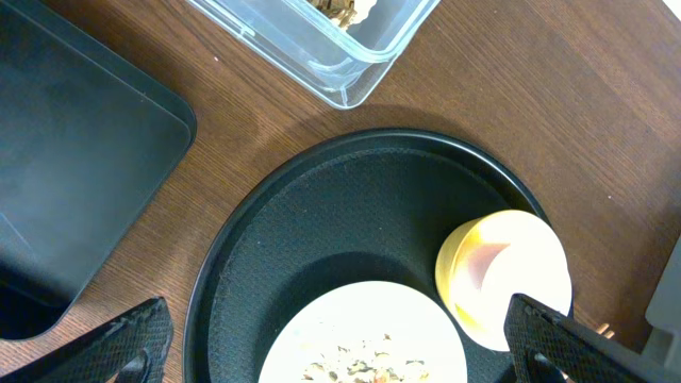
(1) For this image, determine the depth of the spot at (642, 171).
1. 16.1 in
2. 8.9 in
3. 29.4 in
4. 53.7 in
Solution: 1. 16.1 in
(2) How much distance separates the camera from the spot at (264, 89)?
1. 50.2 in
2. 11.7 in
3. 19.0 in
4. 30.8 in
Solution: 2. 11.7 in
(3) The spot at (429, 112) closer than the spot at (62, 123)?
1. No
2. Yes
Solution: 1. No
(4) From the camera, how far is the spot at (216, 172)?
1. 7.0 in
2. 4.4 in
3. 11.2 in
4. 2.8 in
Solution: 3. 11.2 in
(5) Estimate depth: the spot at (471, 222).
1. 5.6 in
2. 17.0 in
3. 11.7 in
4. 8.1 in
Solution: 3. 11.7 in
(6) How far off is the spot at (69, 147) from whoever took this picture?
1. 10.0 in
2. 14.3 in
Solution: 1. 10.0 in
